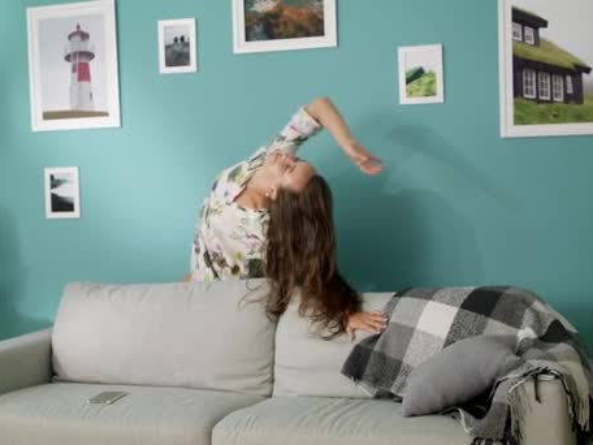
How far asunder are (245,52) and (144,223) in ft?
3.00

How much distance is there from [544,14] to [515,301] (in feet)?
4.10

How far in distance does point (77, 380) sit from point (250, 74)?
4.91 ft

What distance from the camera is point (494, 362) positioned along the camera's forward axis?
9.13 ft

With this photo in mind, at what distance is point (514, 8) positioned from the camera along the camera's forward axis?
3.73 m

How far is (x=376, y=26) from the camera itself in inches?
154

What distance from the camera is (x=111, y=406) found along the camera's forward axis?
3194 millimetres

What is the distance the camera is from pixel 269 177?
3522 mm

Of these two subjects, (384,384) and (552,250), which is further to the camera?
(552,250)

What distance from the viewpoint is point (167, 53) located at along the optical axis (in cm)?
421

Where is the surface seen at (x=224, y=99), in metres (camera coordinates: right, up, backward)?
(-0.32, 0.55, -4.14)

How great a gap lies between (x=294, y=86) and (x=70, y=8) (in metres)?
1.17

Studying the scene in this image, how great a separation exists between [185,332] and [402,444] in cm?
111

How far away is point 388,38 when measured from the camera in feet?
12.8

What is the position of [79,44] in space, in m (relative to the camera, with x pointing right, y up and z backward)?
(-1.01, 0.83, -4.33)

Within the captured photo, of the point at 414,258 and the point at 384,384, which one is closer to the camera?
the point at 384,384

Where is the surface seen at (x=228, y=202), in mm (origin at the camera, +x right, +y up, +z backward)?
(-266, 78, -3626)

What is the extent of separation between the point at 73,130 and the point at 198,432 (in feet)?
6.34

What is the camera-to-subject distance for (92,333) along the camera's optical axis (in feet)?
11.9

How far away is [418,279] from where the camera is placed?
3.92 m
